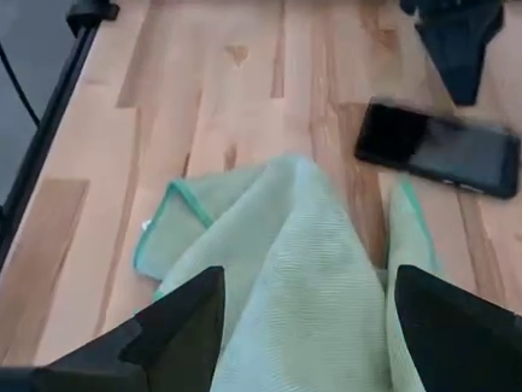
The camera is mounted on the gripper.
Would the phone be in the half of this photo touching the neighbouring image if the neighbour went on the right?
Yes.
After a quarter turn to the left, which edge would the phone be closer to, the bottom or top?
Top.
